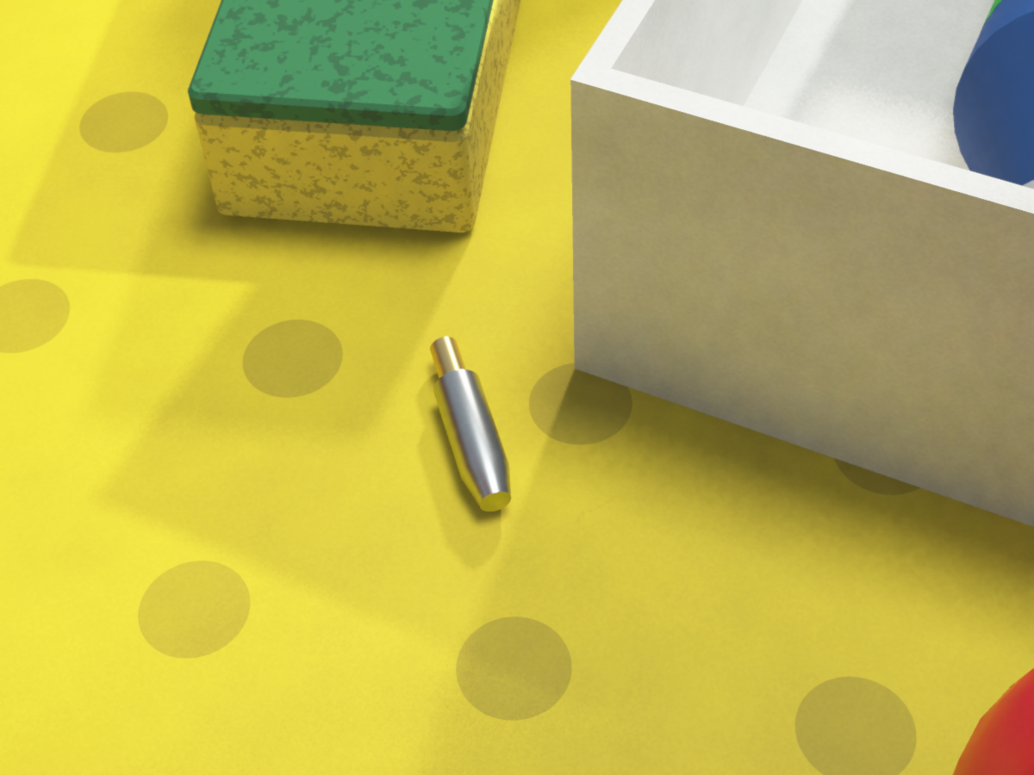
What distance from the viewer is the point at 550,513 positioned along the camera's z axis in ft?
0.998

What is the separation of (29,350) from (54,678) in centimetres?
7.7

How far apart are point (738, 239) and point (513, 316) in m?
0.070

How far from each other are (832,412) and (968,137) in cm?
6.3

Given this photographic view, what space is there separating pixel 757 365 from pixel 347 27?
11.1 centimetres

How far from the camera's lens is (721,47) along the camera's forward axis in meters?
0.330

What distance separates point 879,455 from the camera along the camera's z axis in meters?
0.303

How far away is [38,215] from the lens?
35.6 cm

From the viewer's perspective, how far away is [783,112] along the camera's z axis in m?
0.363

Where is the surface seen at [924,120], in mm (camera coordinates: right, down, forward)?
(89, -58, 360)

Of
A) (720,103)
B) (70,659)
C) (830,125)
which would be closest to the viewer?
(720,103)

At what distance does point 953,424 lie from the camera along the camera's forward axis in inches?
11.31

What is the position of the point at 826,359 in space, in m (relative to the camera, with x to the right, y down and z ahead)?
(0.054, -0.005, 0.289)

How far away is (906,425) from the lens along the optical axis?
293mm

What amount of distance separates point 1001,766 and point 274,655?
12.8 cm

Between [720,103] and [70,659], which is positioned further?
[70,659]

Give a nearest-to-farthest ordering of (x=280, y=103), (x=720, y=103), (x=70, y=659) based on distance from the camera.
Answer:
(x=720, y=103) → (x=70, y=659) → (x=280, y=103)

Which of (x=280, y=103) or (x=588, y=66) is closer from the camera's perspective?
(x=588, y=66)

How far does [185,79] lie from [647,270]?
5.63 inches

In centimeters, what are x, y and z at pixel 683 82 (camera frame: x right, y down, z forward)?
(3.2, -5.8, 31.1)

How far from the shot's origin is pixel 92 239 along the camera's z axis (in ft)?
1.153

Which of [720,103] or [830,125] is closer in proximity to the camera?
[720,103]

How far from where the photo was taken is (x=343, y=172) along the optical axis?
0.336 m
